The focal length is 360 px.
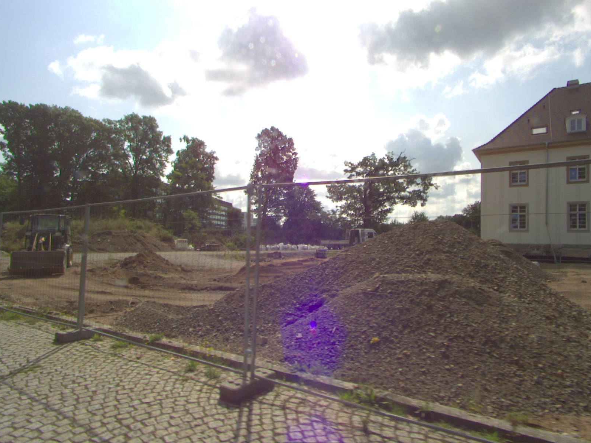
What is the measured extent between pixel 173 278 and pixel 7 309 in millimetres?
8866

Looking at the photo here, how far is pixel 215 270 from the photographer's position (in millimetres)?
22577

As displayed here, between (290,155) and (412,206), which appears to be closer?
(412,206)

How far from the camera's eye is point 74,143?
74.2 meters

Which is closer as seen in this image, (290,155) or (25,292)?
(25,292)

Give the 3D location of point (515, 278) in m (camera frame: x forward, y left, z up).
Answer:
(6.40, -3.95, -0.99)

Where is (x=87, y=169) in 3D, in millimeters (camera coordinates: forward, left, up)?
(76994, 43353, 10489)

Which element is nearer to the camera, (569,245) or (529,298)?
(529,298)

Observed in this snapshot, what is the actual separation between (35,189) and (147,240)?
55.6 m

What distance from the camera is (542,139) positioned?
31.4m

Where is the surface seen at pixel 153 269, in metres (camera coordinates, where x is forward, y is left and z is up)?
(17.49, 6.80, -2.22)

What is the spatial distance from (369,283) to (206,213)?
69.7 metres

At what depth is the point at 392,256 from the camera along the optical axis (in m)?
6.90

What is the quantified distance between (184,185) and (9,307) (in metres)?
66.8

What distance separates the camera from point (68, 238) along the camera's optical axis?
1822cm

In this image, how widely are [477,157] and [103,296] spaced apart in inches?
1382

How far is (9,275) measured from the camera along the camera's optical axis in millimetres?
14382

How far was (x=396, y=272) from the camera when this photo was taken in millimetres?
6466

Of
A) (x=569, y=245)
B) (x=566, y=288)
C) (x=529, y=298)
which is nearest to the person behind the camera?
(x=529, y=298)

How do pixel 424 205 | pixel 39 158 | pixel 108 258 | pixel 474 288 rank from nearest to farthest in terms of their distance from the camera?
pixel 474 288 → pixel 108 258 → pixel 424 205 → pixel 39 158

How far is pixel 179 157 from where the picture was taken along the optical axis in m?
75.1

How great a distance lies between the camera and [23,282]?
42.4 ft

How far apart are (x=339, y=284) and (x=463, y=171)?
14.1ft
